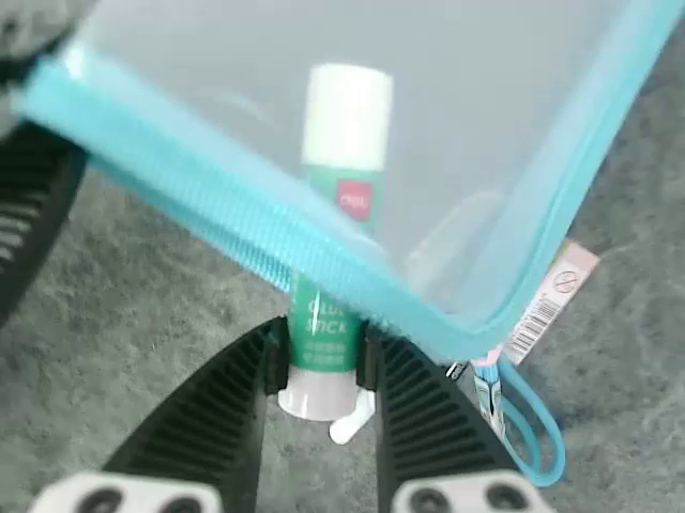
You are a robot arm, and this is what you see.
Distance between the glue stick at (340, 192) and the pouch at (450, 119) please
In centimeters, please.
Roughly 10.2 centimeters.
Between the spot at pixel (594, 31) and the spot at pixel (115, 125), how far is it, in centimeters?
Roughly 18.2 centimeters.
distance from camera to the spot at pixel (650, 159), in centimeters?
Roughly 20.6 centimeters.
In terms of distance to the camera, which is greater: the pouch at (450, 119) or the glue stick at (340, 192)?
The pouch.
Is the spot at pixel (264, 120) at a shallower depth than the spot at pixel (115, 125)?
No.
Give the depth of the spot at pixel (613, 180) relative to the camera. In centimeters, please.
Roughly 20.8 centimeters.
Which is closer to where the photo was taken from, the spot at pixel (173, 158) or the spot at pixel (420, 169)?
The spot at pixel (173, 158).
